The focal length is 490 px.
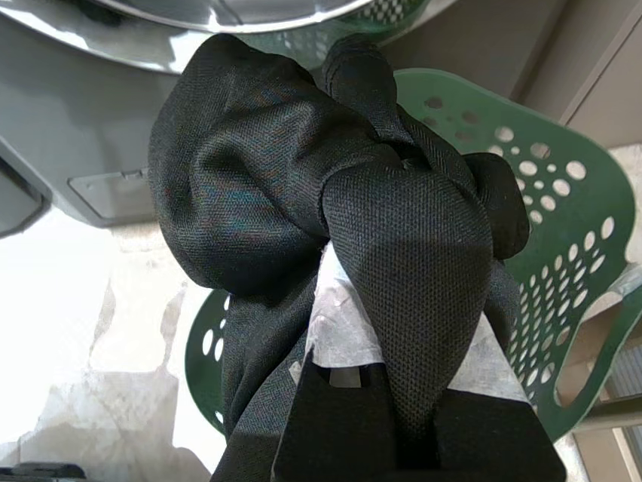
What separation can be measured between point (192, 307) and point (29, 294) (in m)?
0.235

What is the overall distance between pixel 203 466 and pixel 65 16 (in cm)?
51.0

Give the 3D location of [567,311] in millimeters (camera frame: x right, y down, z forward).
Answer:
(225, 64, 432)

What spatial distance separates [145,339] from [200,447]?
0.165m

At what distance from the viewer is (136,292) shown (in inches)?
27.98

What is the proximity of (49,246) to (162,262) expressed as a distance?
6.83 inches

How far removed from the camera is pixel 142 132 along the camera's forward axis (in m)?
0.559

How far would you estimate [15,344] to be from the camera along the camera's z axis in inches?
26.95

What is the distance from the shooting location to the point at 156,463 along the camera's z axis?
61.5cm

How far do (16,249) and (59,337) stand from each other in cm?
16.0

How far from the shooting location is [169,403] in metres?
0.645

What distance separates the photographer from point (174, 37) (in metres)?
0.416

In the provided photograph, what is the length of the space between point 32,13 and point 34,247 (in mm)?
449

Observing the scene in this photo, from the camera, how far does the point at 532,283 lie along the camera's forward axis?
581 mm

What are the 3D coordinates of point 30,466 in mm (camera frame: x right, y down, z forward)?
(-354, 275, 605)

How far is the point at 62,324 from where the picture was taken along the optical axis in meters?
0.695

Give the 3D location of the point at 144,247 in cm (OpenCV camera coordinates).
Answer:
(-26.1, 0.8, 73.9)

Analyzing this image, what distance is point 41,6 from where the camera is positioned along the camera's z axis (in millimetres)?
382

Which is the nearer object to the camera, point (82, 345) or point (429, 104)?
point (429, 104)
